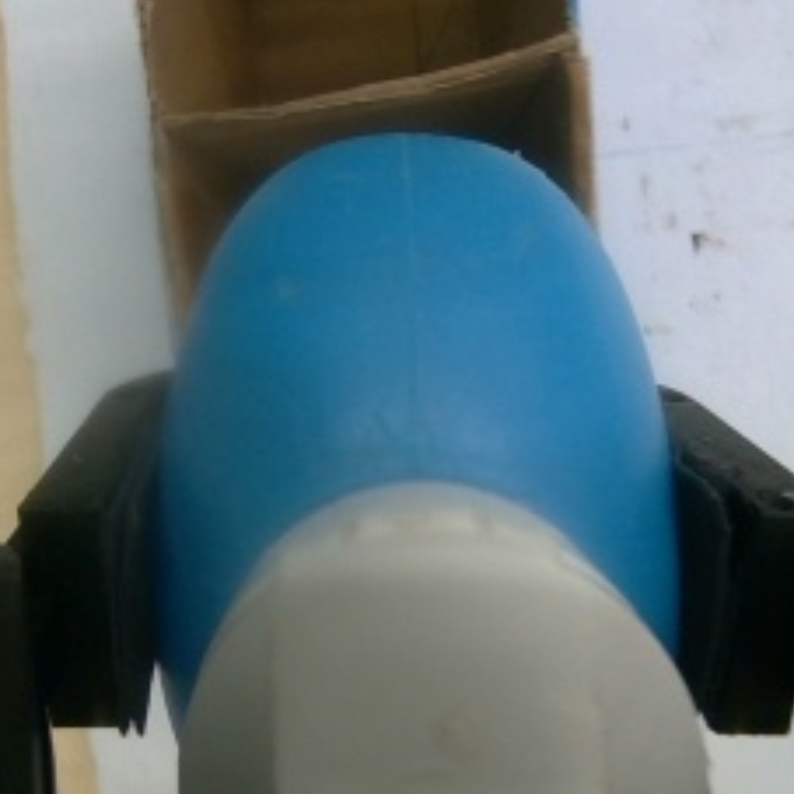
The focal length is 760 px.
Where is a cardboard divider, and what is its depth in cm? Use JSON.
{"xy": [362, 103], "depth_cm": 17.0}
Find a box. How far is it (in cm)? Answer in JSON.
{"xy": [176, 166], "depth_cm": 18.0}
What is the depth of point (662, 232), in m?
0.32
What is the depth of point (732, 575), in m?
0.07
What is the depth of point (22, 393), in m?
0.37
